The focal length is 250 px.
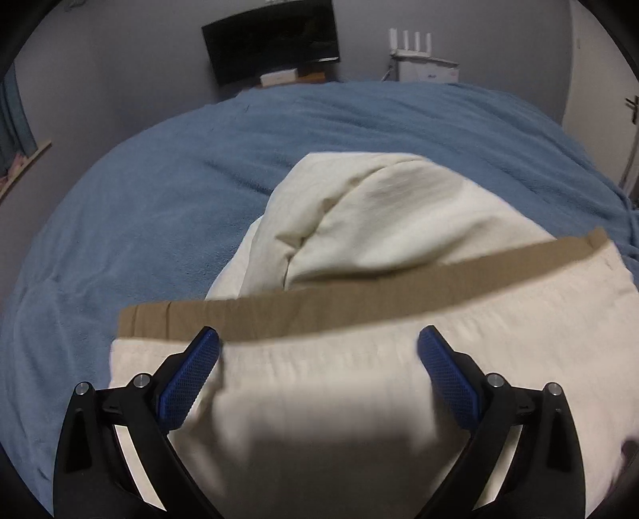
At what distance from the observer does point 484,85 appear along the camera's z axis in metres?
0.949

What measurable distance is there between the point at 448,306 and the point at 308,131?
34.7 cm

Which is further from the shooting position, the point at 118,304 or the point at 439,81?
the point at 439,81

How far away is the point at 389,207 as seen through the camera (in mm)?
114

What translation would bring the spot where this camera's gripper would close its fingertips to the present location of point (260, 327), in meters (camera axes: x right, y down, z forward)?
(-0.029, -0.003, -0.016)

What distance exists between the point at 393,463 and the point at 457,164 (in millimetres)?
330

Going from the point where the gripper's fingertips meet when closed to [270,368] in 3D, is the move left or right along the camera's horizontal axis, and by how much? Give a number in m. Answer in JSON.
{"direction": "left", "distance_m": 0.023}

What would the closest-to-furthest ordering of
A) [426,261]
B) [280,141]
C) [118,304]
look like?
[426,261] → [118,304] → [280,141]

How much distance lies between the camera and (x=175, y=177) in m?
0.345

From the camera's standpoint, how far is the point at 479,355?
0.093 metres

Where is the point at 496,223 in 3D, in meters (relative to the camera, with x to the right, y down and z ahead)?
(0.097, -0.021, 0.109)

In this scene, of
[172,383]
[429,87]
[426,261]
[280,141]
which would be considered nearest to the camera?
[172,383]

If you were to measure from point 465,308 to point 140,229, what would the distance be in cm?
36.9

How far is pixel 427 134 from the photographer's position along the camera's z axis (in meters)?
0.322

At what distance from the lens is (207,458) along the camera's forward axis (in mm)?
77

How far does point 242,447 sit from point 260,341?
5.3cm

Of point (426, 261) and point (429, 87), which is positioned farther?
point (429, 87)

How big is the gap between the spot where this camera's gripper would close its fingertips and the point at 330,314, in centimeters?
2.1

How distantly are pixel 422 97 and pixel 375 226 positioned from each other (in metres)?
0.533

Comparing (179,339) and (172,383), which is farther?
(179,339)

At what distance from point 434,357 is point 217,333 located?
3.88 inches

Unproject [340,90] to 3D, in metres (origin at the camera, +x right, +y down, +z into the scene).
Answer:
(0.048, -0.419, 0.495)

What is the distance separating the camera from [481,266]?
11.2 cm

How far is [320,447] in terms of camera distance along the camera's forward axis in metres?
0.080

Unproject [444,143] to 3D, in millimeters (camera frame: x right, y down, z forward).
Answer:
(187, -179, 306)

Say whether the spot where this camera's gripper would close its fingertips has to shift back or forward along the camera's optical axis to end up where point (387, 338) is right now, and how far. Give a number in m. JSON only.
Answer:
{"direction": "back", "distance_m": 0.024}

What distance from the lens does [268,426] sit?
8.7cm
